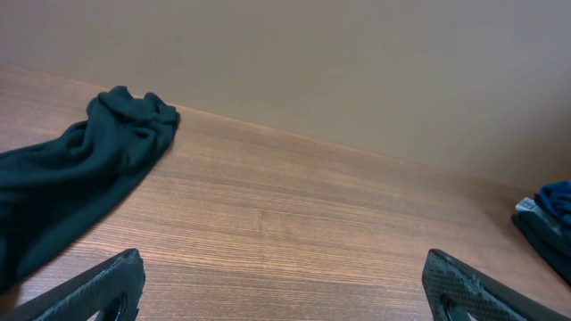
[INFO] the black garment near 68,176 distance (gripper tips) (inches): 10.8
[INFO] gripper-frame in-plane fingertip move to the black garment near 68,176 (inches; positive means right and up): (-8.2, -2.5)
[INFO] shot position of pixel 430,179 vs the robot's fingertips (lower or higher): higher
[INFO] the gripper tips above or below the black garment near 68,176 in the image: below
